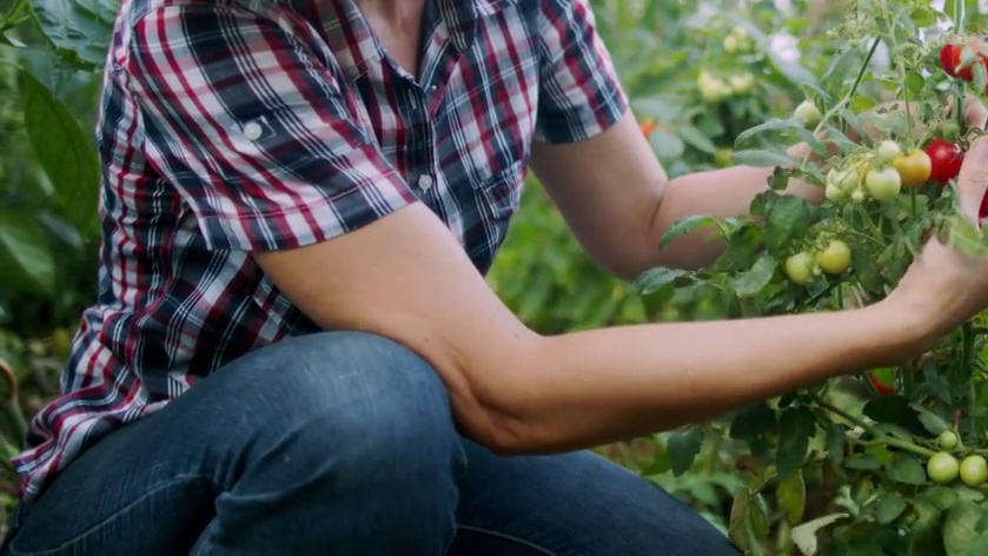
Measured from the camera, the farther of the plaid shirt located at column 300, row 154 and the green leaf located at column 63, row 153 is the green leaf.
